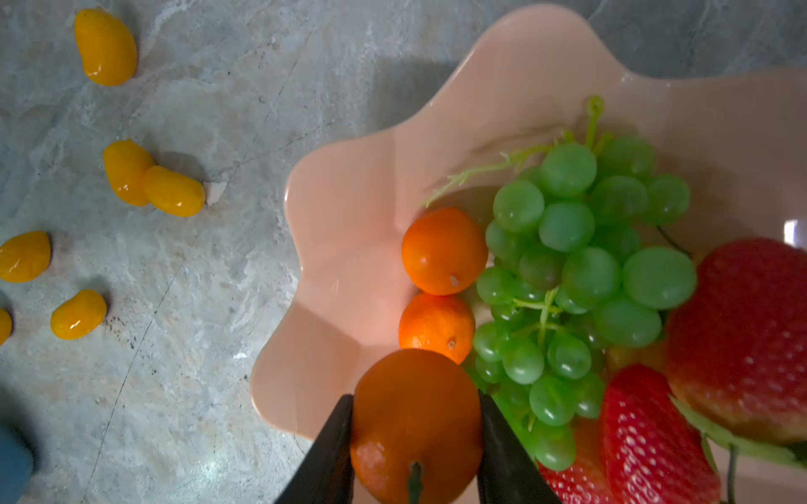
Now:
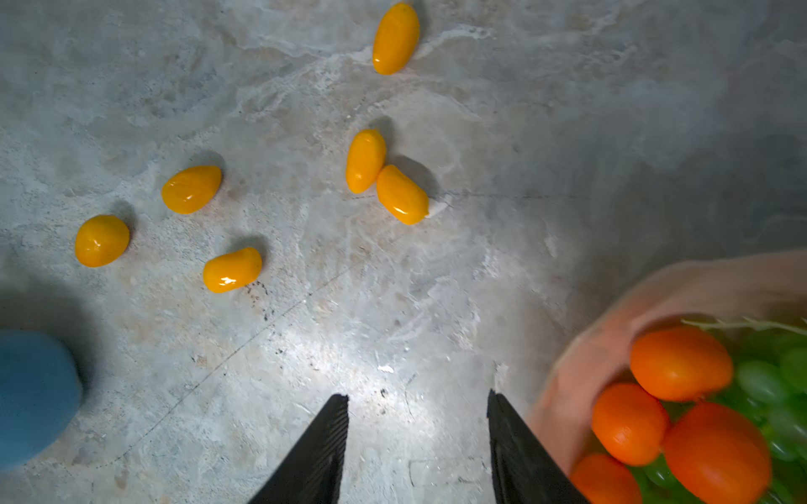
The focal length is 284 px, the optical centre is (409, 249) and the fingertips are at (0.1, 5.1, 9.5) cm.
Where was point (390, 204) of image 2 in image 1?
[162, 203]
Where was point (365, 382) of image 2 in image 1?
[229, 374]
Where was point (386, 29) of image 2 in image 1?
[80, 42]
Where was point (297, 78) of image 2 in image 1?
[66, 122]
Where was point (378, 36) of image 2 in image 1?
[81, 51]
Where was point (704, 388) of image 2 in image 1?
[452, 268]
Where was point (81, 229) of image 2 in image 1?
out of view
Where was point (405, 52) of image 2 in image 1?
[118, 54]
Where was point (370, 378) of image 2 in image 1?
[231, 369]
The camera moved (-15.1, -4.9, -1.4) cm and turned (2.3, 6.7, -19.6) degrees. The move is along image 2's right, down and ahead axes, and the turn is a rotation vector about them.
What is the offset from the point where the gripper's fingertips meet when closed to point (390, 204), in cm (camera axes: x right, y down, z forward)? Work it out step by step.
Match in image 1: (162, 203)
Lens distortion: small
Corrected for the turn = (162, 203) rotated by (-2.3, -6.7, 19.6) degrees = (134, 116)
Disparity in x = 134 - 390 = -256 px
Pixels from centre = 134 - 409 = -275 px
Depth = (focal length × move right - pixels from centre × move ahead) / disparity = (284 × (-15.1) - (-275) × (-1.4)) / (-256) = (-4288.4 - 385) / (-256) = -4673.4 / (-256) = 18.3 cm
Right of the camera ≈ -1.2 cm
Down from the camera ≈ -2.7 cm
From the fingertips = (right, down, depth) - fingertips = (-1.2, -2.7, 18.3) - (0.1, 5.1, 9.5) = (-1.3, -7.8, 8.8) cm
Would closing now pinch that exact spot? no
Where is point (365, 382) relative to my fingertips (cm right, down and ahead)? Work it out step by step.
Match in image 1: (229, 374)
Lens distortion: small
Corrected for the turn = (229, 374) rotated by (-2.3, -6.7, 19.6) degrees = (137, 319)
Disparity in x = 137 - 365 = -228 px
Pixels from centre = 137 - 409 = -272 px
Depth = (focal length × move right - pixels from centre × move ahead) / disparity = (284 × (-15.1) - (-272) × (-1.4)) / (-228) = (-4288.4 - 380.8) / (-228) = -4669.2 / (-228) = 20.5 cm
Right of the camera ≈ -3.2 cm
Down from the camera ≈ 9.0 cm
From the fingertips = (right, down, depth) - fingertips = (-3.2, 9.0, 20.5) - (0.1, 5.1, 9.5) = (-3.3, 3.9, 11.0) cm
Would closing now pinch that exact spot? no
